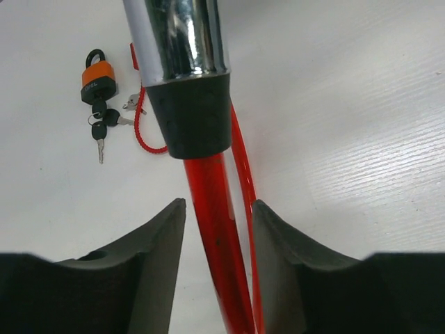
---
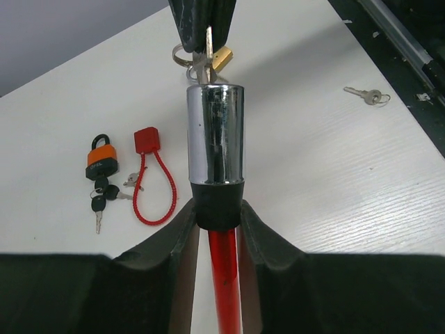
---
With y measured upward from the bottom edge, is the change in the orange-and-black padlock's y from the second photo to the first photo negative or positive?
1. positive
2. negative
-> 1
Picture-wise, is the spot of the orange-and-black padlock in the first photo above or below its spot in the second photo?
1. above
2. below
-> 1
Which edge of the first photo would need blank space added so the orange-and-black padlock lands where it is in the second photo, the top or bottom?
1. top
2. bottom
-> 1
